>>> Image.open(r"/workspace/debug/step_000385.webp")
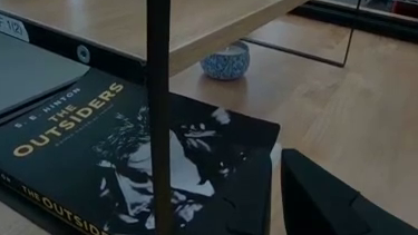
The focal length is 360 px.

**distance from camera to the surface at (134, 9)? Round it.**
0.18 metres

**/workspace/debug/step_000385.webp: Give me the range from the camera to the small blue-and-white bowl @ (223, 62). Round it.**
0.44 metres

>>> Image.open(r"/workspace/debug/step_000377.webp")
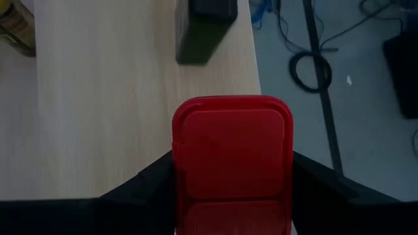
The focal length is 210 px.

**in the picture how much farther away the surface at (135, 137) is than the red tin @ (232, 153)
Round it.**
0.10 metres

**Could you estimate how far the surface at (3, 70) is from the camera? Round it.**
0.29 metres

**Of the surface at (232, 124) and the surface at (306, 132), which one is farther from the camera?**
the surface at (306, 132)

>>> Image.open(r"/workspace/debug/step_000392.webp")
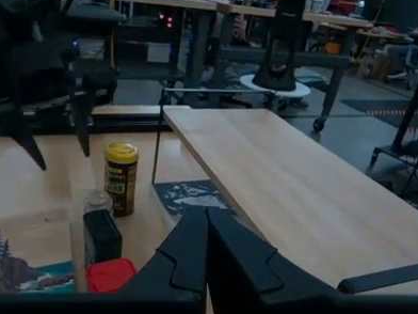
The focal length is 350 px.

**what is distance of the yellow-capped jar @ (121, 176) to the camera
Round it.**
0.50 metres

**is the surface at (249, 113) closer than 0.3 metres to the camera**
no

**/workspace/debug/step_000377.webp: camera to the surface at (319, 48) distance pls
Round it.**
1.40 metres

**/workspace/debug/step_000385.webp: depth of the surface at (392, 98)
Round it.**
0.43 metres

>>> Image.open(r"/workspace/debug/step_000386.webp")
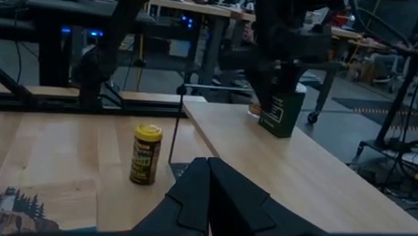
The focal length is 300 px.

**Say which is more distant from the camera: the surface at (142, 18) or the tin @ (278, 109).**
the surface at (142, 18)

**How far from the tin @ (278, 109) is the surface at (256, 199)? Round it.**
0.43 metres

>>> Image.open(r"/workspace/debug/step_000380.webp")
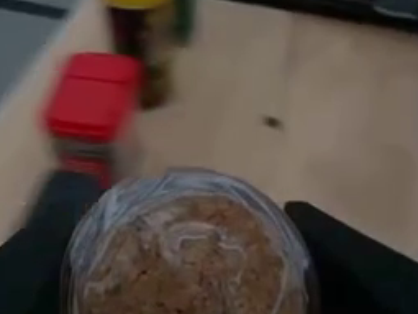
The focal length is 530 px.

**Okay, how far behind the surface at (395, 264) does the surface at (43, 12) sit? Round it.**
1.85 metres

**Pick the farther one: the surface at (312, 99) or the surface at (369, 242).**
the surface at (312, 99)

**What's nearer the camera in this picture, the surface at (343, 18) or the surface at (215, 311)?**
the surface at (215, 311)

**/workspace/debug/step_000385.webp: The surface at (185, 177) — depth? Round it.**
0.27 metres

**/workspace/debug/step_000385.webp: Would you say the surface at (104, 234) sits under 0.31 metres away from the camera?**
yes

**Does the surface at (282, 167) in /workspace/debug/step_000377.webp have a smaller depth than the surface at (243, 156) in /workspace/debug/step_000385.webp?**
yes

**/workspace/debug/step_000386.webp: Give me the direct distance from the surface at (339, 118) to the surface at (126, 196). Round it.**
3.54 metres

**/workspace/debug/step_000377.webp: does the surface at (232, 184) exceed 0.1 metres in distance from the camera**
no

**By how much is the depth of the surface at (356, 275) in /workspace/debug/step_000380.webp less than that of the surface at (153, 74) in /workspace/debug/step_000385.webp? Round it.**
0.05 metres

